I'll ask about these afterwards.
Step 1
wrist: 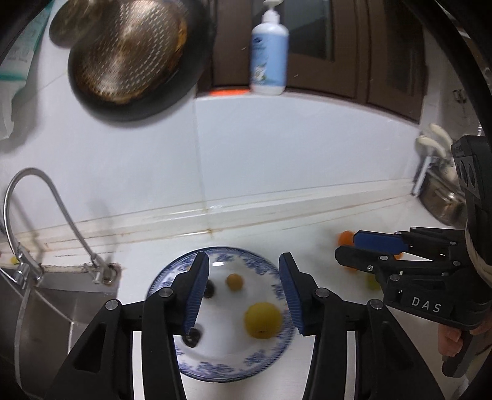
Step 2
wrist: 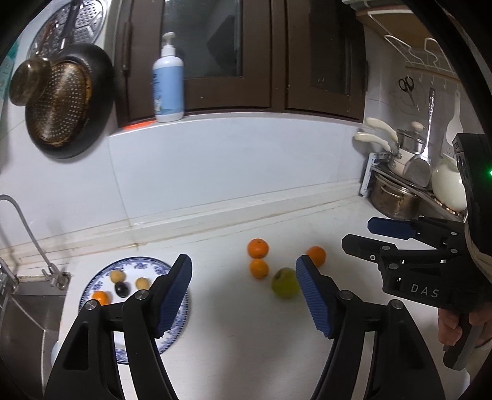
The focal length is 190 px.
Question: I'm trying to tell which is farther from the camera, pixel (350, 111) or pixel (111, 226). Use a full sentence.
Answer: From the camera's viewpoint, the farther of pixel (350, 111) and pixel (111, 226) is pixel (350, 111).

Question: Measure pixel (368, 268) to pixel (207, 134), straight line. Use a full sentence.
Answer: Going straight from pixel (368, 268) to pixel (207, 134) covers 42.8 centimetres.

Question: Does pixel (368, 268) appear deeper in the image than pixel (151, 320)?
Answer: yes

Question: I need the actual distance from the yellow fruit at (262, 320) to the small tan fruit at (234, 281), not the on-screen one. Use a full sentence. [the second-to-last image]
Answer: The 3D distance between the yellow fruit at (262, 320) and the small tan fruit at (234, 281) comes to 8.1 centimetres.

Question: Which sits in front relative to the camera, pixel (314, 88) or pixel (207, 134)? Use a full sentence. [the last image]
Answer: Of the two, pixel (314, 88) and pixel (207, 134), the one nearest the camera is pixel (207, 134).

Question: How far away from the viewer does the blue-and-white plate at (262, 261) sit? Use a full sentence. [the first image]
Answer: The distance from the camera to the blue-and-white plate at (262, 261) is 29.8 centimetres.

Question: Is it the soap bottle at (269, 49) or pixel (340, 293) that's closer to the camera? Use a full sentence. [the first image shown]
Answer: The soap bottle at (269, 49) and pixel (340, 293) differ in depth, and the closer of them is the soap bottle at (269, 49).

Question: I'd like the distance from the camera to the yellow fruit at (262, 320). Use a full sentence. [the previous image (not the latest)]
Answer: The camera sees the yellow fruit at (262, 320) at a depth of 19.3 centimetres.

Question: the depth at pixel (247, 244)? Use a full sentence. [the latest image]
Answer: From the look of it, pixel (247, 244) is 39.9 centimetres from the camera.

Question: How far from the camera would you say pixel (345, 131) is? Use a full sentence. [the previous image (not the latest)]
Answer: The scene depth at pixel (345, 131) is 32.0 centimetres.

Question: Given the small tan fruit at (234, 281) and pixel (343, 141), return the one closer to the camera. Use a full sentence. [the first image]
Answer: Comparing the small tan fruit at (234, 281) with pixel (343, 141), the nearer to the camera is the small tan fruit at (234, 281).

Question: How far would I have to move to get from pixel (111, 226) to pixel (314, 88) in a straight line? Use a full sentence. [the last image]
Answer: The distance from pixel (111, 226) to pixel (314, 88) is 62.7 centimetres.

